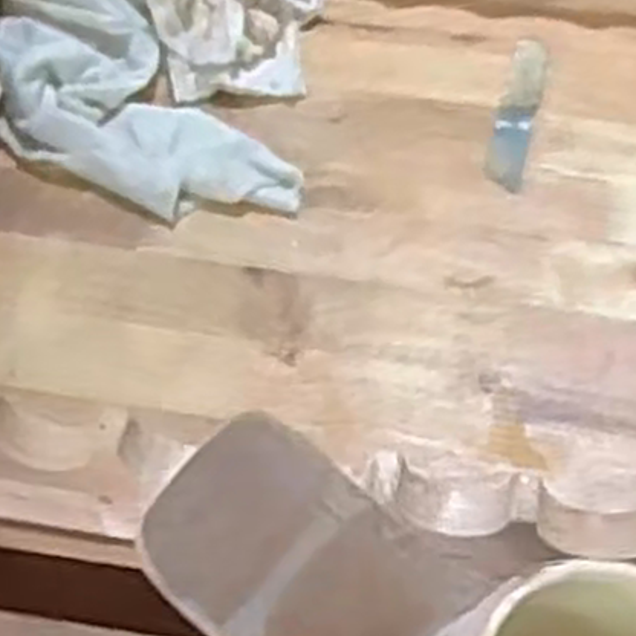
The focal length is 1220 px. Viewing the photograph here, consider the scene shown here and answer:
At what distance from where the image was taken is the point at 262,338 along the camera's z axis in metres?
0.52

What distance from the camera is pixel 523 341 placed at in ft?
1.69

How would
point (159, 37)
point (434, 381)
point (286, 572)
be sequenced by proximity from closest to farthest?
point (286, 572) < point (434, 381) < point (159, 37)

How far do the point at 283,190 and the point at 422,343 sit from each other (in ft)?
0.35

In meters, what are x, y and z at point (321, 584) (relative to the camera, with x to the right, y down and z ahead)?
(0.001, 0.075, 0.349)

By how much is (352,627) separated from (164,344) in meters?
0.21

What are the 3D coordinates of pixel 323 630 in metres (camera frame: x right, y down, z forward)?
(0.002, 0.087, 0.343)

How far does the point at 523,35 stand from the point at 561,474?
10.09 inches

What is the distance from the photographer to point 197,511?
1.149 feet

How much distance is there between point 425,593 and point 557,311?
20.3 cm

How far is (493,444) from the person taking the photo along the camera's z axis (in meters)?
0.49

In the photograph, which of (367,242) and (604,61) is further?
(604,61)

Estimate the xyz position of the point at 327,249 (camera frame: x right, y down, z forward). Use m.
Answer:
(0.005, -0.031, 0.548)

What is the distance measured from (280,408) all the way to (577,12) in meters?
0.28

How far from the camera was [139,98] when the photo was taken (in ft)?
1.97

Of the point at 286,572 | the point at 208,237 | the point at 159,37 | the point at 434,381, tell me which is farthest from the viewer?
the point at 159,37

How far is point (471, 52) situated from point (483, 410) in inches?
8.36

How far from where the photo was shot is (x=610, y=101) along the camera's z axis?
1.956 ft

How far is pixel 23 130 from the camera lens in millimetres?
589

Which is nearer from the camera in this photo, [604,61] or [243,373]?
[243,373]

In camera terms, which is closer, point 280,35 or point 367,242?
point 367,242

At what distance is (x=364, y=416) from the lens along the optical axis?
0.49 m

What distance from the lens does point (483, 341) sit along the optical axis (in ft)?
1.70
